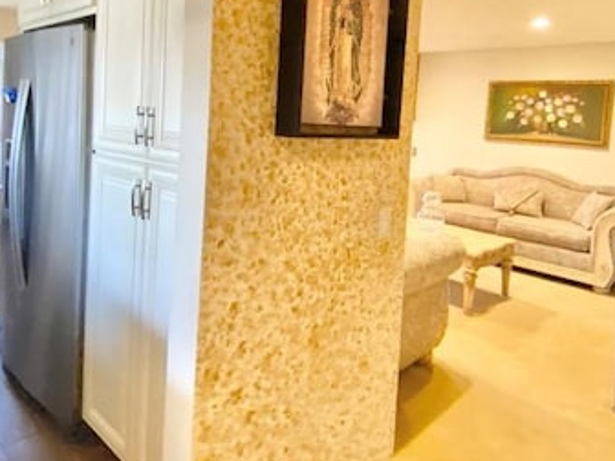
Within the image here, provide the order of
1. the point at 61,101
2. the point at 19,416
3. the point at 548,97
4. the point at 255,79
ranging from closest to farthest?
the point at 255,79 → the point at 61,101 → the point at 19,416 → the point at 548,97

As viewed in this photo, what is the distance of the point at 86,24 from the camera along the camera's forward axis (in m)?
1.92

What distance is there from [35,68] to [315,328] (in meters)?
1.69

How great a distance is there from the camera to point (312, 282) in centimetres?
155

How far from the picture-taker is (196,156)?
4.01 feet

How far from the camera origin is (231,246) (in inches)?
51.2

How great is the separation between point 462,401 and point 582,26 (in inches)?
138

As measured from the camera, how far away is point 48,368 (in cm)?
228

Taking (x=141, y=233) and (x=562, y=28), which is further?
(x=562, y=28)

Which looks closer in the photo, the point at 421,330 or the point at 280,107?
the point at 280,107

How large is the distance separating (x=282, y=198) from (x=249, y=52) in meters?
0.42

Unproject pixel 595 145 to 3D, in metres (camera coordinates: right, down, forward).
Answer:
(3.06, -0.93, 5.04)

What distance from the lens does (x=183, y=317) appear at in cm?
133

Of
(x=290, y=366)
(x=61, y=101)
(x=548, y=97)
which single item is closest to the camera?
(x=290, y=366)

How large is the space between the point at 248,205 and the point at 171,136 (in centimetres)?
45

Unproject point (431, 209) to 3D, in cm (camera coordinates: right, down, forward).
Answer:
(109, -22, 431)

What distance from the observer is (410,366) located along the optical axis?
2992 mm

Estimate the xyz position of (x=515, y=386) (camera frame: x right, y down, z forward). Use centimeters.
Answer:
(114, 82, 283)

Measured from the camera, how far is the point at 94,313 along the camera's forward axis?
205cm

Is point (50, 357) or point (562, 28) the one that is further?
point (562, 28)

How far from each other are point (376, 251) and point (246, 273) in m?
0.59

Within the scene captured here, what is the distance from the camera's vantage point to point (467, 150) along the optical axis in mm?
6045

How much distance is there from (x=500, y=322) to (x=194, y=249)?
297 cm
